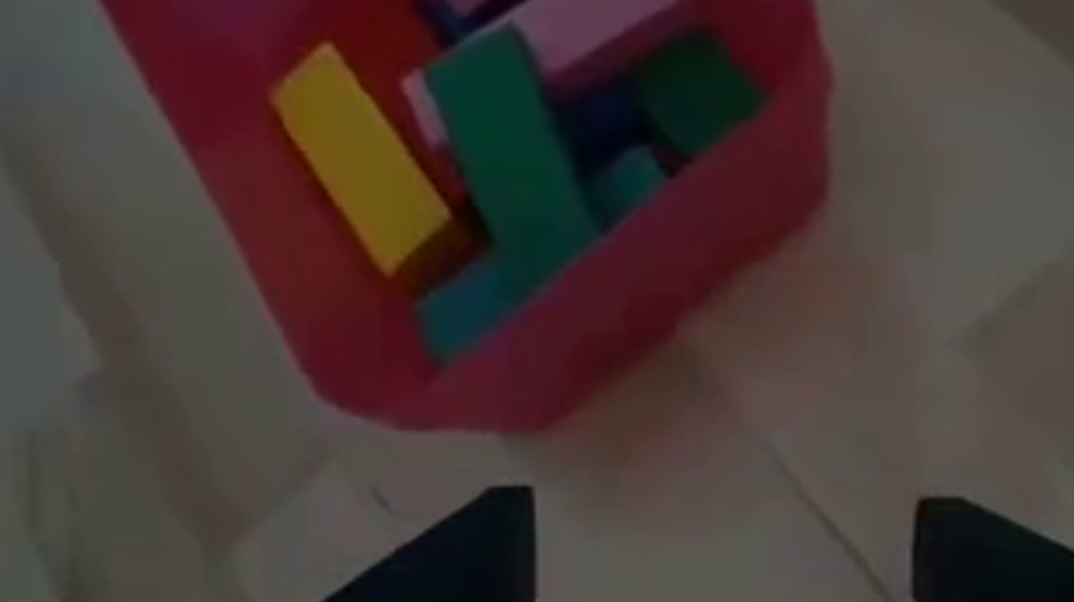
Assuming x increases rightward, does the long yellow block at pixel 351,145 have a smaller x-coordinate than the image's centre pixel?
Yes

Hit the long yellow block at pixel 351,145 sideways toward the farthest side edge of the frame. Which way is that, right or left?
Right

